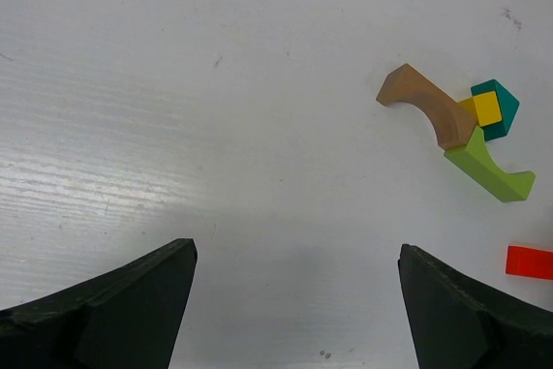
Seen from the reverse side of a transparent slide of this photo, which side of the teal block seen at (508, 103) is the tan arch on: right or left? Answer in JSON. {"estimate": "right"}
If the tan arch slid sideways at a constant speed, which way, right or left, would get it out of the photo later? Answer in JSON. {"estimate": "left"}
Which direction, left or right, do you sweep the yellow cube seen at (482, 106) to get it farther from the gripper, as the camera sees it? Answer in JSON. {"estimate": "right"}
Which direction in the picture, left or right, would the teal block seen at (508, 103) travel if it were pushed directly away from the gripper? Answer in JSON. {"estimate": "right"}
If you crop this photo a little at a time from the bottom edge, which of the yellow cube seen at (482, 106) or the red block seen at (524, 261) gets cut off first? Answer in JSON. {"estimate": "the red block"}
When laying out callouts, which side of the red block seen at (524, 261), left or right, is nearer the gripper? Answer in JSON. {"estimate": "left"}
